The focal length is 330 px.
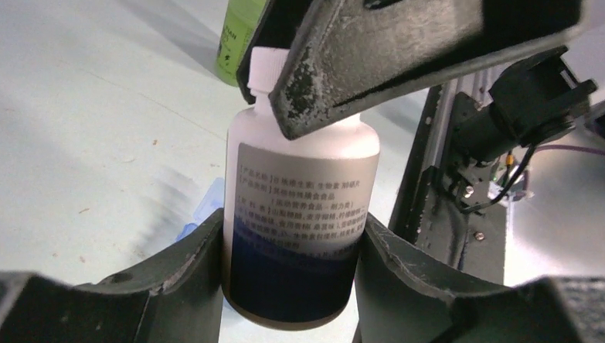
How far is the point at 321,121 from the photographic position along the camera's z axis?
83 millimetres

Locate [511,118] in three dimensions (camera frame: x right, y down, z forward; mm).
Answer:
(229, -59, 365)

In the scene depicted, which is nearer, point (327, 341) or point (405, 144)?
point (327, 341)

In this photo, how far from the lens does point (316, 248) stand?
10.0 cm

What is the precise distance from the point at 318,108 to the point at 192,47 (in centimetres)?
33.1

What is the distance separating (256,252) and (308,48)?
61mm

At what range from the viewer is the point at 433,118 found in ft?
1.557

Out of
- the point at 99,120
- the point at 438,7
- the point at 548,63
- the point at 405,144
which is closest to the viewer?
the point at 438,7

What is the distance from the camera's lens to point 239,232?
0.105m

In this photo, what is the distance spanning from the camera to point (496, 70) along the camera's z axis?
590mm

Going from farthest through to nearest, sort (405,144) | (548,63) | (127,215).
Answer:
(405,144) → (548,63) → (127,215)

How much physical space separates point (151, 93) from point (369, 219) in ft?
0.899

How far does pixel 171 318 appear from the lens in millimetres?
71

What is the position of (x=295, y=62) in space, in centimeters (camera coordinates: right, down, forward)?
(-0.2, -2.5, 7.7)

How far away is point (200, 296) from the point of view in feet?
0.299

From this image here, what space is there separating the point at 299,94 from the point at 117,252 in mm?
231

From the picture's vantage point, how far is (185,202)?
0.931 ft

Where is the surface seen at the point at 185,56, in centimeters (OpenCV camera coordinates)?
(-12.6, -12.4, 35.5)

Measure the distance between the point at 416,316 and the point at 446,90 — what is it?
505 mm

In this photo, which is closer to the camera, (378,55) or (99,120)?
(378,55)

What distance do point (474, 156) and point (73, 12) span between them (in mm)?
483

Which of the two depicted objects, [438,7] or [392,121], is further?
[392,121]

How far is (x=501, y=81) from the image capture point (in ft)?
1.217
